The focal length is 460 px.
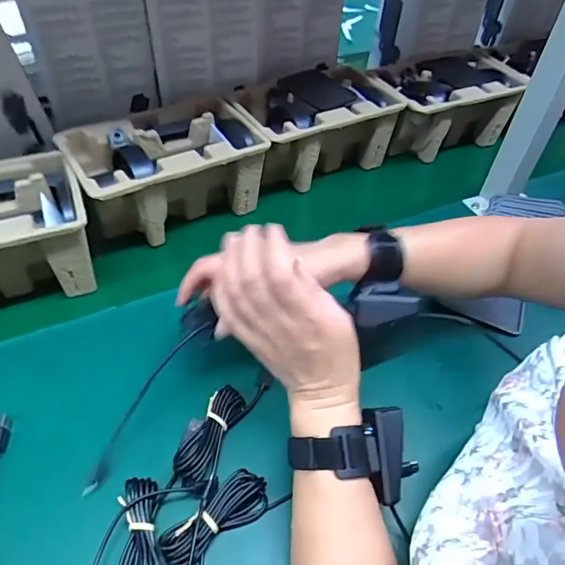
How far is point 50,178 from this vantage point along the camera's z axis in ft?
1.698

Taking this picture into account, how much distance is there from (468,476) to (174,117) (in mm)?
549

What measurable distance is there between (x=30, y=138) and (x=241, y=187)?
0.289m

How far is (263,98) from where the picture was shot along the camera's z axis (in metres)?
0.668

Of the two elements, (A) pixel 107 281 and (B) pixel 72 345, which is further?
(A) pixel 107 281

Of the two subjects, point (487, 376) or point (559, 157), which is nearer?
point (487, 376)

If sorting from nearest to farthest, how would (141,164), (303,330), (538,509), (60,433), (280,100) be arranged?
(538,509) → (303,330) → (60,433) → (141,164) → (280,100)

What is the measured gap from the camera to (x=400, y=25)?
0.738m

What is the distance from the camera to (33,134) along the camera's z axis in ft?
2.004

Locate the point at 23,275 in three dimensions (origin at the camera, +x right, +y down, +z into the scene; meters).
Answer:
(-0.282, -0.008, 0.503)

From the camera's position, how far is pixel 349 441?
0.323 metres

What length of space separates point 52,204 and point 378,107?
0.436 m

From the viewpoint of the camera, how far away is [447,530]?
0.859ft

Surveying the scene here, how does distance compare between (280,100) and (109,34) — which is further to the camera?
(280,100)

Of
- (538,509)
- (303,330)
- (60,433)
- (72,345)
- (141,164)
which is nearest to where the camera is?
(538,509)

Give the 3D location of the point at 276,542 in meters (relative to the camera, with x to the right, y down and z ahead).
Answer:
(-0.005, 0.202, 0.360)

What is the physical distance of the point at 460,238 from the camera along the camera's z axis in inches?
16.70

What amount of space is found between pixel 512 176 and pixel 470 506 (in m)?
0.491

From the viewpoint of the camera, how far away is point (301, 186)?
2.186 feet

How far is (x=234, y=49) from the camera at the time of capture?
668 mm

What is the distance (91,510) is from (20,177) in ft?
1.166

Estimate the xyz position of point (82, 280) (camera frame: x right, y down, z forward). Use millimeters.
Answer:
(-221, -2, 512)

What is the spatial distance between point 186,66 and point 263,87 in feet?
0.364
